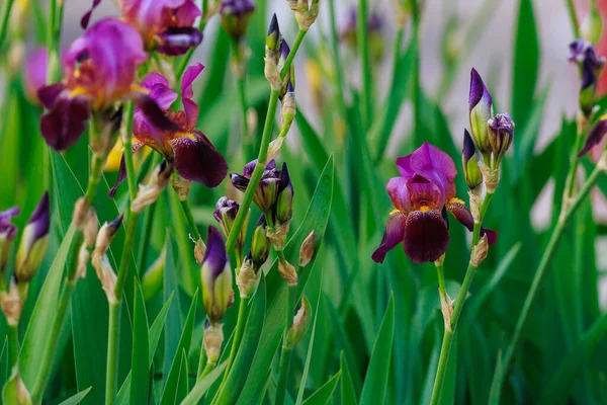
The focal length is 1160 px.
In the real world, how wide is the green leaf at (279,287)?
3.2 centimetres
In the real world, how wide is the flower bud at (215,276)?
2.2 centimetres
In the real world, how wide is the green stem at (549,258)?
0.9 centimetres
